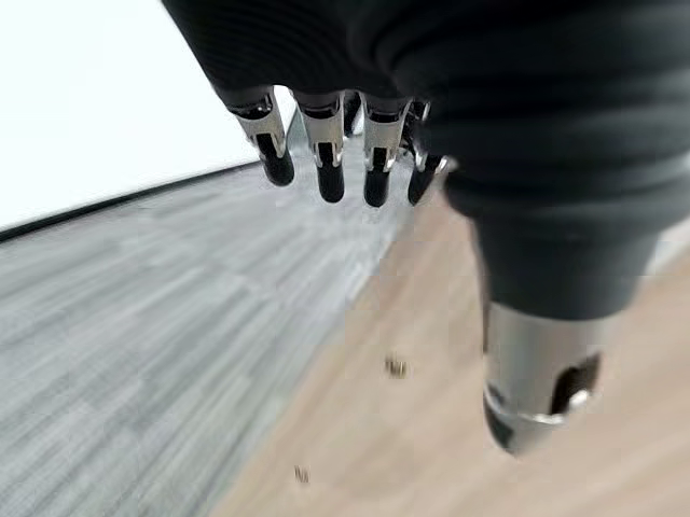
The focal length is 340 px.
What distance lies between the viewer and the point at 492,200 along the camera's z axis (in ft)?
0.21

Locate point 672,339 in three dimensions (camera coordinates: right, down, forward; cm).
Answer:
(10.6, 2.1, 11.1)

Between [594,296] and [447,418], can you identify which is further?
[447,418]

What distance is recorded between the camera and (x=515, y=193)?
61 millimetres

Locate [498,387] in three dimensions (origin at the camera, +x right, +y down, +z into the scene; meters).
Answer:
(0.038, 0.029, 0.088)

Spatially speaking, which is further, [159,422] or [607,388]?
[159,422]

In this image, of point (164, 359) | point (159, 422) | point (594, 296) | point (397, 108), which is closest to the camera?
point (594, 296)

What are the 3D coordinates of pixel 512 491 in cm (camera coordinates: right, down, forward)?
(7.1, 9.5, 14.9)

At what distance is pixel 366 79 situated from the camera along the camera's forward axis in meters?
0.07

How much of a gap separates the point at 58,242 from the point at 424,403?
1176mm

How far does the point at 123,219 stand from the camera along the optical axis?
113.4cm

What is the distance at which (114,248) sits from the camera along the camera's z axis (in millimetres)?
1025

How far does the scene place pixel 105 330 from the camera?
2.702 ft

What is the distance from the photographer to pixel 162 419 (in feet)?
2.40

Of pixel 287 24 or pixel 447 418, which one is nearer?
pixel 287 24

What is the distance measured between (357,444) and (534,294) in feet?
0.43

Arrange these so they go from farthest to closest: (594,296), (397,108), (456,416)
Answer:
(456,416)
(397,108)
(594,296)

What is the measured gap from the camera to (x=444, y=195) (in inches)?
2.78

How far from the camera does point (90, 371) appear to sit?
0.74 meters

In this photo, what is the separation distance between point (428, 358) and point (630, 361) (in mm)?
69

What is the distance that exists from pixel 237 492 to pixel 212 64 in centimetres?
23.6

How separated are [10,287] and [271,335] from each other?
2.075ft

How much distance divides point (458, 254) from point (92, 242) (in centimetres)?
119.5
